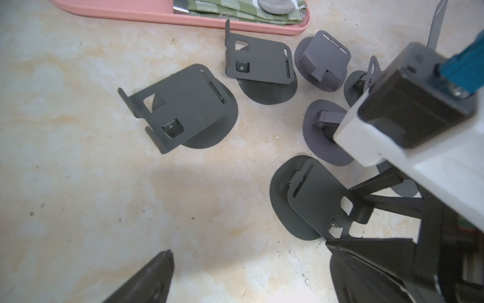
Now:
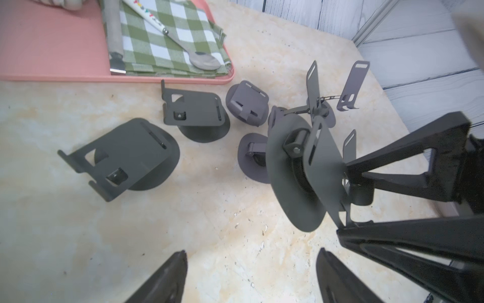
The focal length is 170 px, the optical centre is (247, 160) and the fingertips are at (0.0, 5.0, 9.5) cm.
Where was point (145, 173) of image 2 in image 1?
[201, 128]
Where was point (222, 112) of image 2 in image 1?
[291, 69]
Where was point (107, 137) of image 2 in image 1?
[165, 82]
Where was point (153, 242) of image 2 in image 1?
[203, 207]
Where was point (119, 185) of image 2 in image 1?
[174, 138]
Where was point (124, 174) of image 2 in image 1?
[180, 126]
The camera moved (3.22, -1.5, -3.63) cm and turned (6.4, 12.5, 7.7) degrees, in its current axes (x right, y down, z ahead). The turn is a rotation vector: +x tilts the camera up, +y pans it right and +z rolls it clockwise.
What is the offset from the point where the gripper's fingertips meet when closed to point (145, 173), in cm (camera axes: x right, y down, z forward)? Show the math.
In image 1: (201, 128)
Lens distortion: small, but non-square pixels can throw off triangulation
Estimated depth ≈ 18.3 cm
Right of the camera ≈ -11.1 cm
Down from the camera ≈ 1.3 cm
From the fingertips = (right, down, depth) − fingertips = (-11.1, 1.3, 18.3) − (0.0, 5.0, 9.5) = (-11.1, -3.7, 8.8) cm
Is that point where the fingertips would close? no
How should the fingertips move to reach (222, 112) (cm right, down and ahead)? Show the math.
In image 1: (291, 69)
Lens distortion: small
Without the rotation = (291, 69) rotated by (-6.4, -12.5, -7.7) degrees = (241, 92)
Shift in y = 92 − 112 = -20 px
Pixels from centre = 92 − 160 = -68 px
Depth = (focal length × move down − pixels from centre × move ahead) / shift = (170 × (-1.5) − (-68) × (-3.63)) / (-20) = (-255 − 246.84) / (-20) = -501.84 / (-20) = 25.1 cm
Right of the camera ≈ -3.7 cm
Down from the camera ≈ -6.6 cm
From the fingertips = (right, down, depth) − fingertips = (-3.7, -6.6, 25.1) − (0.0, 5.0, 9.5) = (-3.7, -11.6, 15.6) cm
Is that point where the fingertips would close? no
